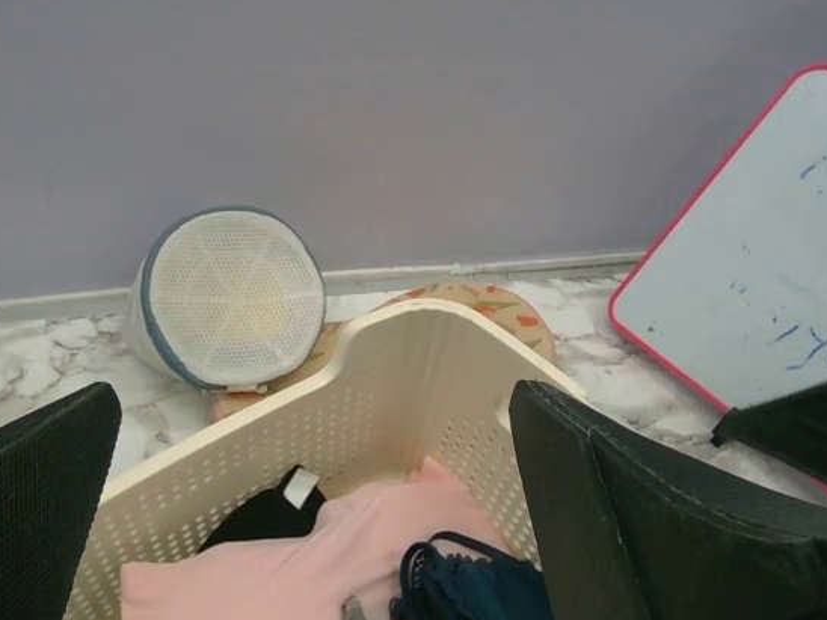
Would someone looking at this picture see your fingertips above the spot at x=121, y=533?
yes
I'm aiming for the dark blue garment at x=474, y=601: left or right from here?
right
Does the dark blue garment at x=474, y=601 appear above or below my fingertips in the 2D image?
below
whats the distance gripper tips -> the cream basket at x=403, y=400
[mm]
326
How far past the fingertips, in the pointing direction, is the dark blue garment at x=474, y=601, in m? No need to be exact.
0.03
